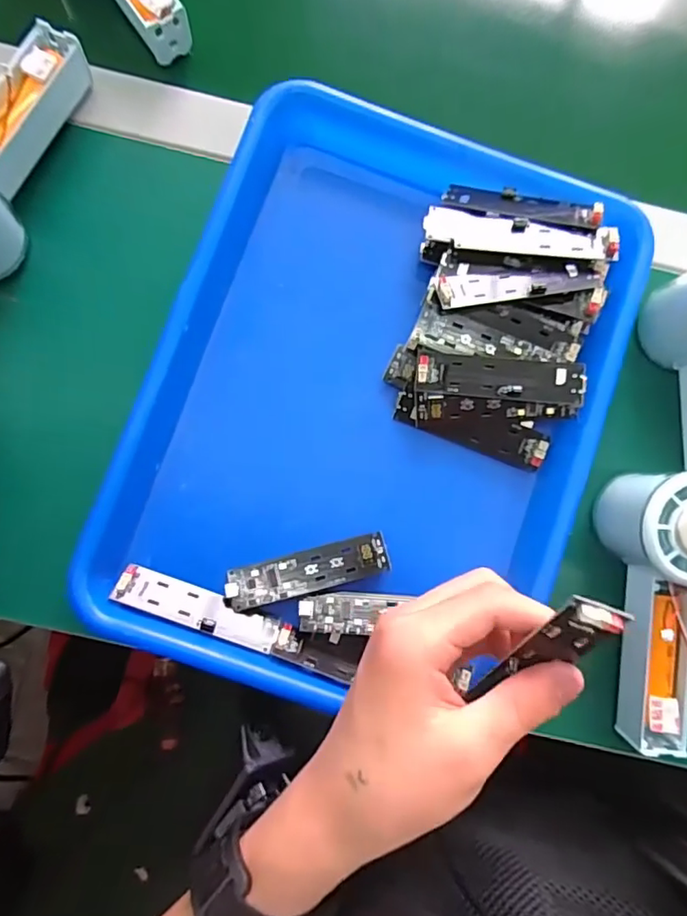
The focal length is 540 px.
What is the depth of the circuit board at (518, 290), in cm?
30.7
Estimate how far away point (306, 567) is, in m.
0.302
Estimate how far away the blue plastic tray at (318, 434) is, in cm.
31.6
